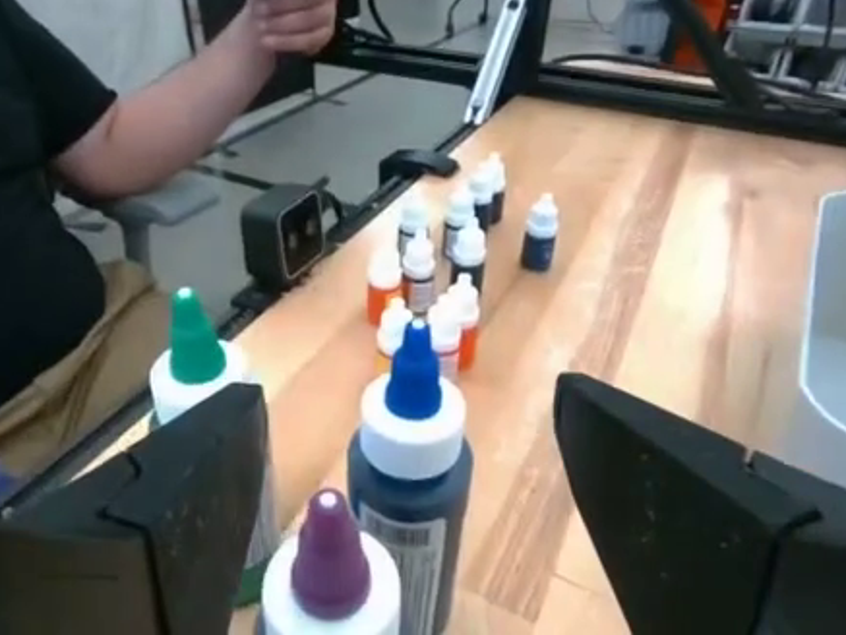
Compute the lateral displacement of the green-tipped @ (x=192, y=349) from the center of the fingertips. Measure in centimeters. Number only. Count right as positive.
-5.3
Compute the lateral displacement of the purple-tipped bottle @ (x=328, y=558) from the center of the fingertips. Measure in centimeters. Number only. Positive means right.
-1.5
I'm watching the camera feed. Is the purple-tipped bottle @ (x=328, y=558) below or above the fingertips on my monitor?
below
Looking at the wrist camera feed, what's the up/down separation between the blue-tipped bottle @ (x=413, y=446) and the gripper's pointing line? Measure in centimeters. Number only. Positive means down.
3.5
